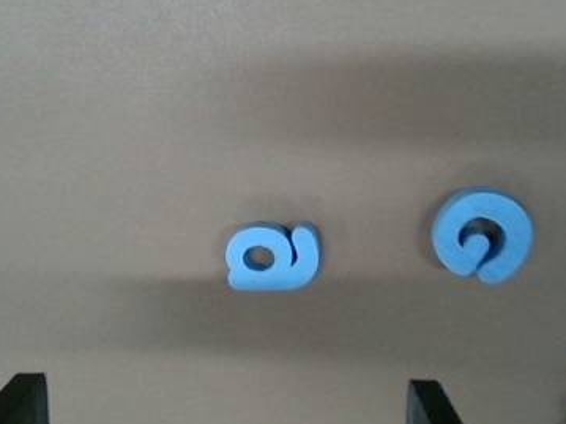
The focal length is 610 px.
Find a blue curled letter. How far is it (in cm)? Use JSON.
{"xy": [295, 249], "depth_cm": 22.3}
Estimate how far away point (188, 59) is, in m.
0.215
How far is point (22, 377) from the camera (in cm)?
14.4
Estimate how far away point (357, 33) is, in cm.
20.7
